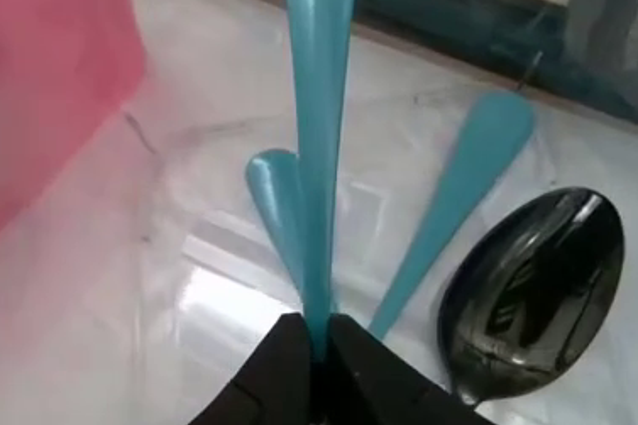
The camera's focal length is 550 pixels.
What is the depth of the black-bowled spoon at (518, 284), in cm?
15.5
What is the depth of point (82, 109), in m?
0.207
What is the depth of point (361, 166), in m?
0.207
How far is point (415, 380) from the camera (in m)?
0.075
